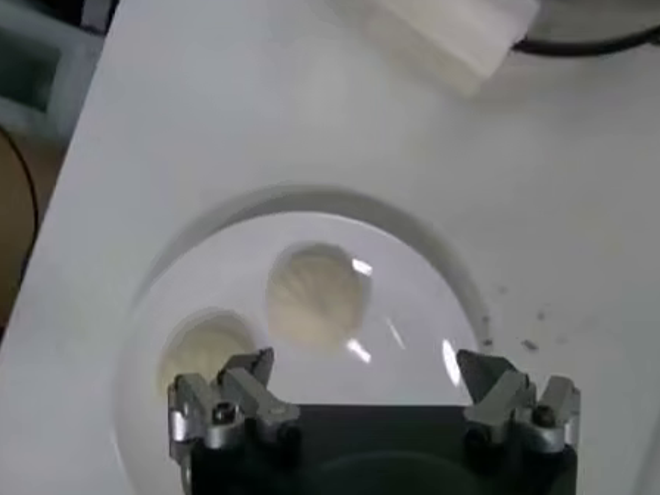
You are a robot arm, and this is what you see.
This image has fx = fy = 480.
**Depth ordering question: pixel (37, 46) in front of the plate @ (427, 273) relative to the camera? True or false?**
false

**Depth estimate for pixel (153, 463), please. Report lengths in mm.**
about 412mm

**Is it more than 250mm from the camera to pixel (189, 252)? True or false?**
true

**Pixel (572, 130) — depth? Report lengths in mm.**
about 441mm

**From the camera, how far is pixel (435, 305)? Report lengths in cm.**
about 41.8cm

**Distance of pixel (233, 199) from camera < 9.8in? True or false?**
false

